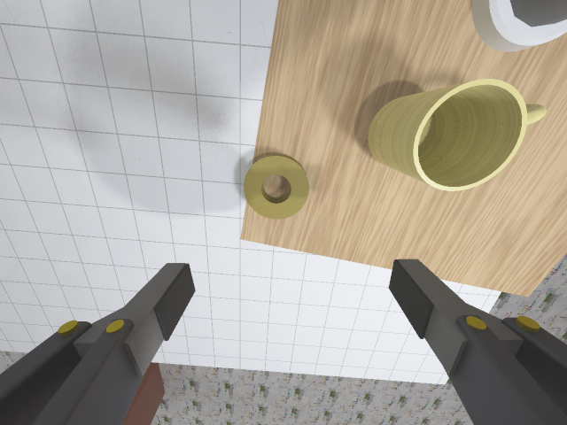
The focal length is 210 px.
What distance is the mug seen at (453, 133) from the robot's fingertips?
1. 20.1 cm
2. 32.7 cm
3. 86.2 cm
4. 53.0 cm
1

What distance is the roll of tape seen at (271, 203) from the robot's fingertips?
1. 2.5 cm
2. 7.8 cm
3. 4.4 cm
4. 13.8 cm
4

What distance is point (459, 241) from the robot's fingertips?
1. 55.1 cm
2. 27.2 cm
2

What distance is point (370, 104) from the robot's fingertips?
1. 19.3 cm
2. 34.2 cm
1

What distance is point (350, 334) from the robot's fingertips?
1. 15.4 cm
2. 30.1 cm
2

